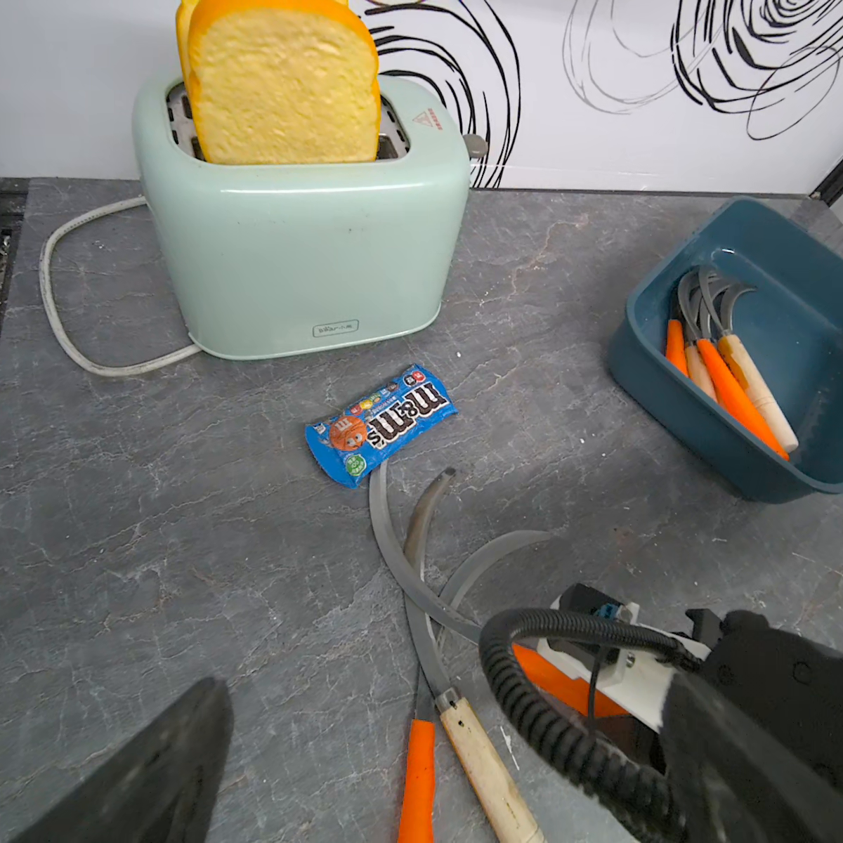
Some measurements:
1. Ignoring left-right and up-down, how far ahead of the fingers along the gripper's axis is the candy pack?
27.2cm.
2. Compute the lateral displacement of the candy pack from the center of the fingertips.
Left by 7.4cm.
